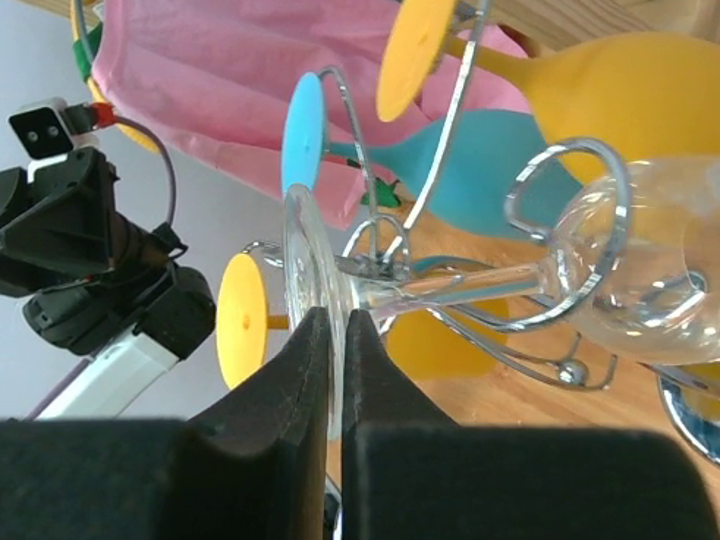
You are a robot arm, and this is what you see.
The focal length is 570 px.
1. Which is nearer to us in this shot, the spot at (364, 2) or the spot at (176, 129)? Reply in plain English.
Looks like the spot at (176, 129).
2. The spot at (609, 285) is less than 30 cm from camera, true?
Yes
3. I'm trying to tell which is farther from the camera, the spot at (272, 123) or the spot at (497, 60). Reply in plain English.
I think the spot at (272, 123).
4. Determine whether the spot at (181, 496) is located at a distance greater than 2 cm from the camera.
Yes
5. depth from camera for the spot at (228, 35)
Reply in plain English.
I'd say 67.5 cm.
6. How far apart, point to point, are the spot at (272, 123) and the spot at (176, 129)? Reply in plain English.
Somewhere around 10.8 cm.
